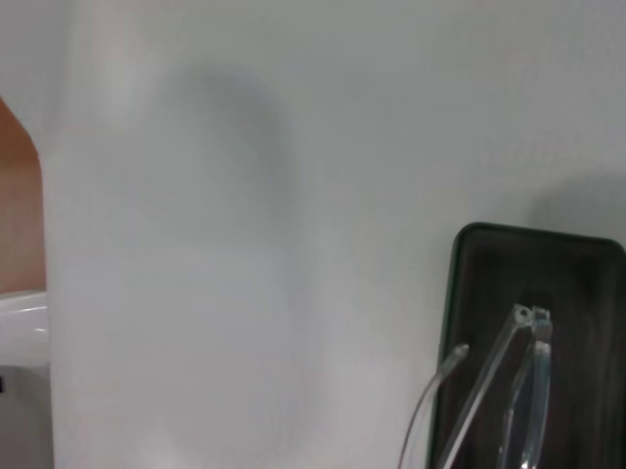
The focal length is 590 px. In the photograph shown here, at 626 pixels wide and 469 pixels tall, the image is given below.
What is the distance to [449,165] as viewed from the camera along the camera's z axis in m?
0.249

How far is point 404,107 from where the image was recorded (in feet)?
0.835

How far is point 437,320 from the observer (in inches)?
9.36

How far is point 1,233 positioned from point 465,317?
23.9 cm

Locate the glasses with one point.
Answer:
[539, 396]

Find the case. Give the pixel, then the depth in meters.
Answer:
(577, 283), 0.230 meters

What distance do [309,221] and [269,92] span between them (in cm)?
6.0

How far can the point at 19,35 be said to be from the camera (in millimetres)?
271

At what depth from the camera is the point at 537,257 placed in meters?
0.233

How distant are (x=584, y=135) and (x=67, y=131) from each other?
221 millimetres

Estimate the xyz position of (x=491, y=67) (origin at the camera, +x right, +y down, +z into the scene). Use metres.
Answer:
(0.074, -0.072, 0.256)

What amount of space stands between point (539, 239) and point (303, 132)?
10.6 cm

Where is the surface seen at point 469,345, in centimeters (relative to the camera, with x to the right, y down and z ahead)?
(5.8, 4.2, 23.0)

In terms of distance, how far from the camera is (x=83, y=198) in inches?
10.05

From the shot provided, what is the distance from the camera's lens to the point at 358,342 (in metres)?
0.238

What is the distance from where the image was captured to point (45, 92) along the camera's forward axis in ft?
0.870
